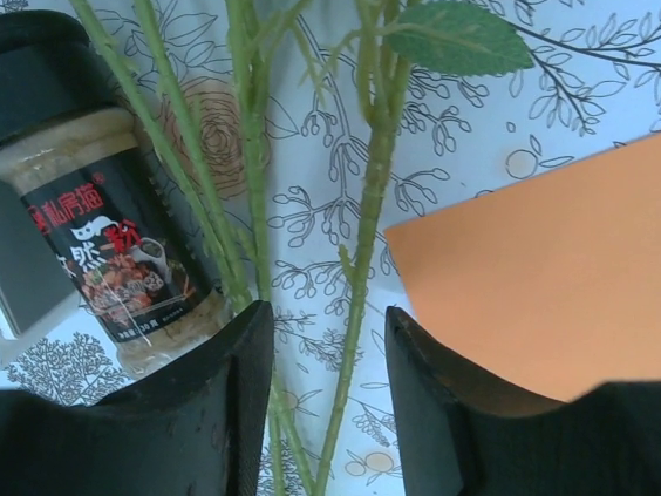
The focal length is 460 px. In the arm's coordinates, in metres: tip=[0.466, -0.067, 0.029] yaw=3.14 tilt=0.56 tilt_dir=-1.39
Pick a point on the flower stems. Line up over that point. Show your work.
Flower stems: at (366, 255)
Going straight down, the gripper lands at: (332, 294)
Offset right in the picture ≈ 0.011 m
Offset up in the picture ≈ 0.016 m
Picture right, in the arm's axes = (cos(yaw), sin(yaw)) = (cos(3.14), sin(3.14)) = (-1.000, 0.002)
Picture up, in the arm's axes = (-sin(yaw), cos(yaw)) = (-0.002, -1.000)
Move = offset right × picture right + offset up × picture up = 0.011 × (-1.000, 0.002) + 0.016 × (-0.002, -1.000) = (-0.011, -0.016) m
Target = tip + move = (0.466, -0.067) + (-0.011, -0.016) = (0.455, -0.083) m
Length of the move = √((-0.011)² + (-0.016)²) = 0.019 m
Lined up to begin with (within 0.02 m)? 0.019 < 0.02, so yes
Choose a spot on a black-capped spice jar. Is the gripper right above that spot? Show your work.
Black-capped spice jar: at (94, 196)
Going straight down, the gripper lands at: (332, 294)
Offset right in the picture ≈ -0.062 m
Offset up in the picture ≈ 0.042 m
Picture right, in the arm's axes = (cos(yaw), sin(yaw)) = (cos(3.14), sin(3.14)) = (-1.000, 0.002)
Picture up, in the arm's axes = (-sin(yaw), cos(yaw)) = (-0.002, -1.000)
Move = offset right × picture right + offset up × picture up = -0.062 × (-1.000, 0.002) + 0.042 × (-0.002, -1.000) = (0.062, -0.042) m
Target = tip + move = (0.466, -0.067) + (0.062, -0.042) = (0.528, -0.109) m
Length of the move = √(0.062² + (-0.042)²) = 0.075 m
Lined up (within 0.02 m)? 0.075 ≥ 0.02, so no
